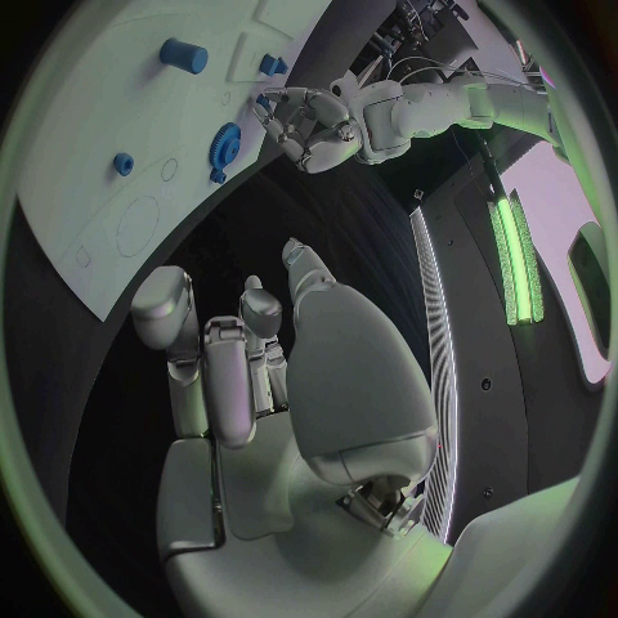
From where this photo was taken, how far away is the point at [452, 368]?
roughly 122.0 centimeters
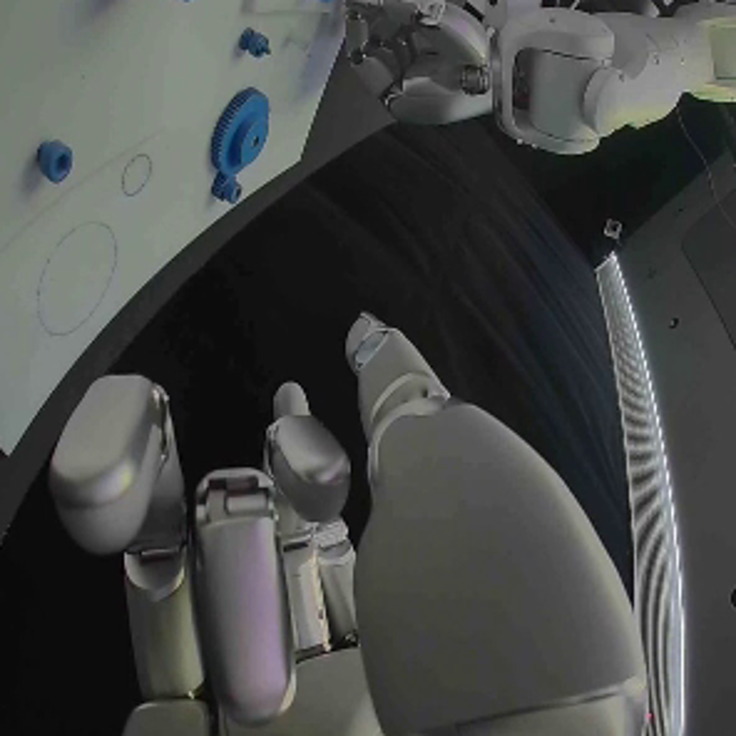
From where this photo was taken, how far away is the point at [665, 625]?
roughly 92.2 centimeters
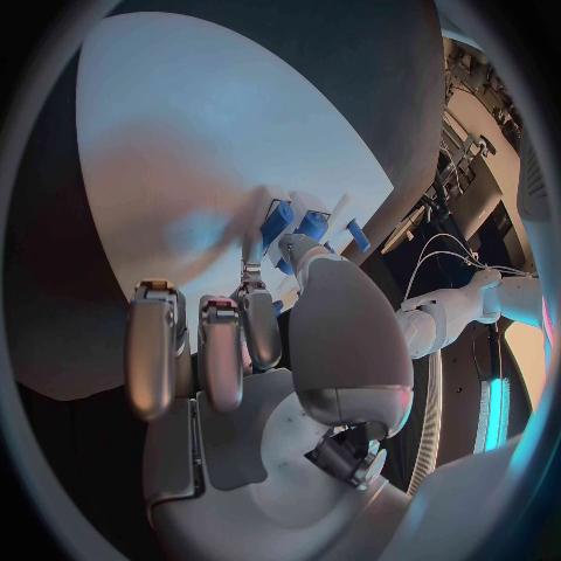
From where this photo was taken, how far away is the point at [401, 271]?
roughly 191.4 centimeters
